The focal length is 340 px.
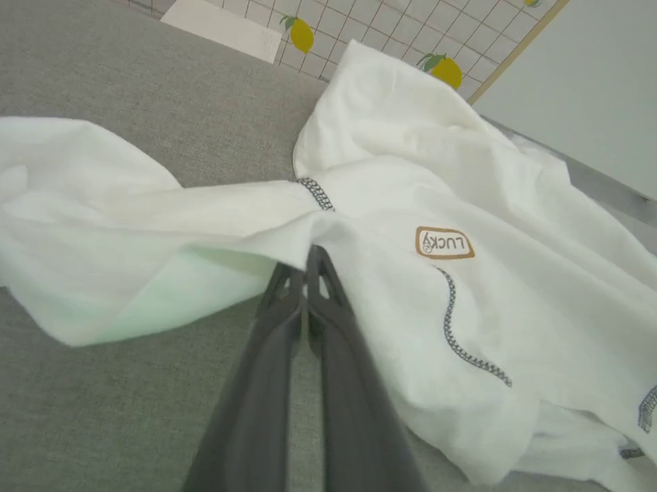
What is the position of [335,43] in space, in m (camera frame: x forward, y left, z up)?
(0.701, -0.015, 0.436)

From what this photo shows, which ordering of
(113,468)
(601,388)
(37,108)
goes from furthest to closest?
1. (601,388)
2. (37,108)
3. (113,468)

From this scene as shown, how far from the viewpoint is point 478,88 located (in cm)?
77.7

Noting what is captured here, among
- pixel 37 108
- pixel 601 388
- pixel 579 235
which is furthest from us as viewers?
pixel 579 235

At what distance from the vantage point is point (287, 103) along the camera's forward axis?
9.59 inches

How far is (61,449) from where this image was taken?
0.336 ft

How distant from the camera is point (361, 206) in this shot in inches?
7.95

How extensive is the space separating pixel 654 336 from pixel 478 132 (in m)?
0.17

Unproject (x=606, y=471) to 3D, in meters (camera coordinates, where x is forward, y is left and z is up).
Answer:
(0.200, -0.159, -0.129)

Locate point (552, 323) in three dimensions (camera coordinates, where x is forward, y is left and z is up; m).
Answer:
(0.231, -0.145, -0.050)

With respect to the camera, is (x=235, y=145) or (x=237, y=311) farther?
(x=235, y=145)

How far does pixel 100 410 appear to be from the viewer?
0.11m

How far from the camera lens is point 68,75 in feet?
0.56

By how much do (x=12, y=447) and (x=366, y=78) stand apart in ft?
0.83

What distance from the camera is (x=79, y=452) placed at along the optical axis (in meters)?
0.10

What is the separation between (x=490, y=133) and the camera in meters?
0.26

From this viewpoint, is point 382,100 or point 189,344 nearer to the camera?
point 189,344

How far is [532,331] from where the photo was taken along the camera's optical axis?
222 mm

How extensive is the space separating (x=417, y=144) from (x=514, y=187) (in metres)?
0.08

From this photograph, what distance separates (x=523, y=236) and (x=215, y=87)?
233 millimetres

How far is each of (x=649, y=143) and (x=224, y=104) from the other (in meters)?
1.45

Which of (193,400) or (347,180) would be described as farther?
(347,180)

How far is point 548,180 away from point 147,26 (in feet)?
1.07
